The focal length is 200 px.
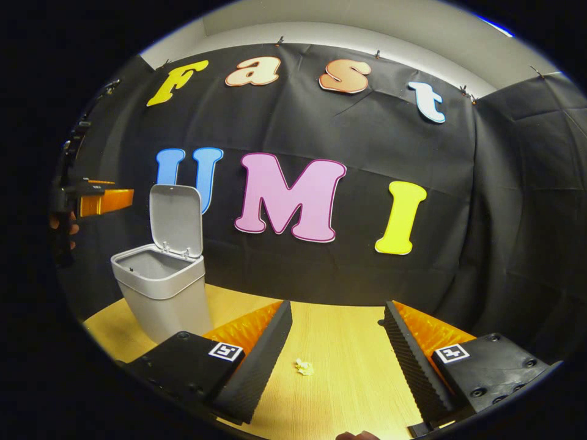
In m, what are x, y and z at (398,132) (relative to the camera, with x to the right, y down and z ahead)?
(0.403, -0.412, 0.641)

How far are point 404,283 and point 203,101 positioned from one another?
49.42 inches

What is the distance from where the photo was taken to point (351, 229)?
690 millimetres

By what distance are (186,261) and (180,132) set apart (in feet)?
1.885

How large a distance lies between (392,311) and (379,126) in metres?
0.768

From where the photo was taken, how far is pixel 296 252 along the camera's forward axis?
28.52 inches

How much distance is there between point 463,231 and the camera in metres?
0.654

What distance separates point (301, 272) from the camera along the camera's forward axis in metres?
0.741

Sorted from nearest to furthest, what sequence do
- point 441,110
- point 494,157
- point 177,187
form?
1. point 177,187
2. point 494,157
3. point 441,110

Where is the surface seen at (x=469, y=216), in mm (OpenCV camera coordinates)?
(806, -27, 646)

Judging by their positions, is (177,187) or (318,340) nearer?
(177,187)

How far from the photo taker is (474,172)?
634 millimetres

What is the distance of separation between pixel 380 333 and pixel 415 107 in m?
1.086

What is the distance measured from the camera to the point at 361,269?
0.717m

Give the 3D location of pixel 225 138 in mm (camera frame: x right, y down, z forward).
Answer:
(-273, -347, 666)

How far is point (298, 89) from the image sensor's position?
2.048ft

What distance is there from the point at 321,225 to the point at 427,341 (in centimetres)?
62.7

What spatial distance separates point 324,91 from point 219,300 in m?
1.025

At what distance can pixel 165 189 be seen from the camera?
445 millimetres

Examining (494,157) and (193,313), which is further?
(494,157)

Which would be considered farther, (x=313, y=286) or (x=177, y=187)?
(x=313, y=286)

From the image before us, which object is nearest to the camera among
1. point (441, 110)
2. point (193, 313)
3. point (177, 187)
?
point (193, 313)

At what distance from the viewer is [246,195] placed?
69.4 cm
